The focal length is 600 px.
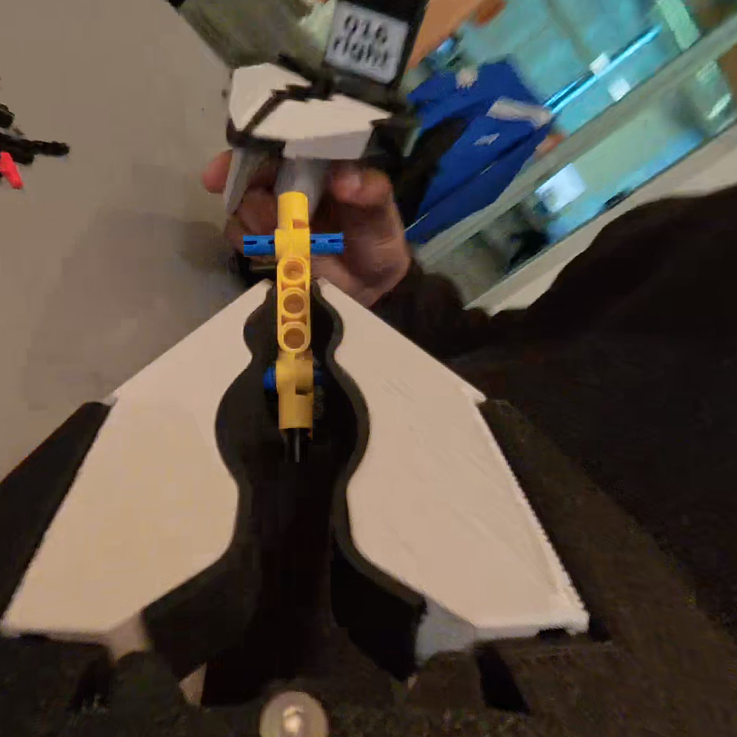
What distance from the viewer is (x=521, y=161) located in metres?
2.155

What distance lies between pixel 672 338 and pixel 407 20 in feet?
0.654

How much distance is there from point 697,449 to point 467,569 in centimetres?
20.4

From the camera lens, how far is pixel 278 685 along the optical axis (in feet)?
0.643

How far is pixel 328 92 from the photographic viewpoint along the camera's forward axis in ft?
0.919

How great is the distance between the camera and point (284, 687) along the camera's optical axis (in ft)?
0.640

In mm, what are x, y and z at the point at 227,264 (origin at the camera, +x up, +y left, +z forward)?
(62, 84, 339)

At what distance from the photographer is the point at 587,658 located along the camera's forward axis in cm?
6.6

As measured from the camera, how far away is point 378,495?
81 millimetres

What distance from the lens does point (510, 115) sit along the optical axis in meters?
2.146

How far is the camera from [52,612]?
62 millimetres

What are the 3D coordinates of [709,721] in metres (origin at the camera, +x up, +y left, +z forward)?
(-0.033, -0.031, 0.062)

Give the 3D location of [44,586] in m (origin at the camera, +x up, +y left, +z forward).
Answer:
(-0.025, 0.037, 0.065)

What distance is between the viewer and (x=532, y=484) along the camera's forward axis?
8.5 centimetres
